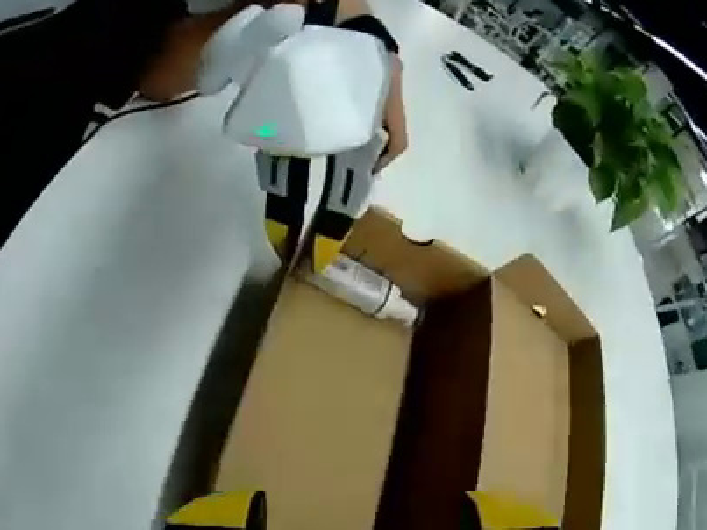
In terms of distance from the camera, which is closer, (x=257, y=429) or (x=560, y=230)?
(x=257, y=429)

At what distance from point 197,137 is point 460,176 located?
0.380 m

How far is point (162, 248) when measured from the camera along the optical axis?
0.949ft

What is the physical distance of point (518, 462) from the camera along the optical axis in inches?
9.15

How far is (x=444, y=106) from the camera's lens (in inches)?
26.74

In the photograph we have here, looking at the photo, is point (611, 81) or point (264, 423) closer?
point (264, 423)

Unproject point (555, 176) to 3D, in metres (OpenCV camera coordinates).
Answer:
(0.373, -0.180, 0.609)

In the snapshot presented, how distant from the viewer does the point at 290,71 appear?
148 mm

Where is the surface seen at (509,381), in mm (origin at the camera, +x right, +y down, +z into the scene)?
(124, 88, 263)

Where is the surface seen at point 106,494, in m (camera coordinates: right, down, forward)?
(-0.171, 0.147, 0.173)

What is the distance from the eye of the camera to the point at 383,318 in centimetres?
34.0

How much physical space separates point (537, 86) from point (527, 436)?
1561 mm

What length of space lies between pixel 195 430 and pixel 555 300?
0.334 m

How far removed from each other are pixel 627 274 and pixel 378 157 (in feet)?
2.782

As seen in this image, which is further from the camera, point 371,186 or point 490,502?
point 371,186

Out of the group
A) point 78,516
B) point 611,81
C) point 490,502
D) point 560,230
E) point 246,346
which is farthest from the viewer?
point 560,230

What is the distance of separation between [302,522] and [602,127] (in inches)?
26.82

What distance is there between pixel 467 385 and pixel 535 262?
0.404ft

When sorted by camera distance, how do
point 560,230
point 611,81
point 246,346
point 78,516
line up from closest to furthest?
point 78,516
point 246,346
point 611,81
point 560,230

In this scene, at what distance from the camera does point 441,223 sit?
1.519ft

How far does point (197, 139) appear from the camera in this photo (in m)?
0.370

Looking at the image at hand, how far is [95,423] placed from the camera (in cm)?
19.6

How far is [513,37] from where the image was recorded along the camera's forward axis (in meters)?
4.089
